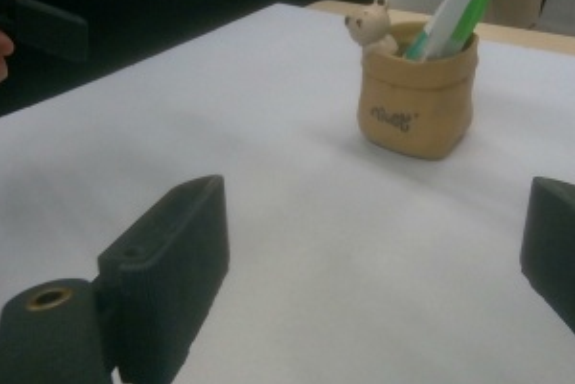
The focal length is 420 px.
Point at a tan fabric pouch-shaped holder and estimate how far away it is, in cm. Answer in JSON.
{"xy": [414, 108], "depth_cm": 27.5}
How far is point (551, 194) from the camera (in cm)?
8.6
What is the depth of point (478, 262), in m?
0.226
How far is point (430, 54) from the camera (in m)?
0.256
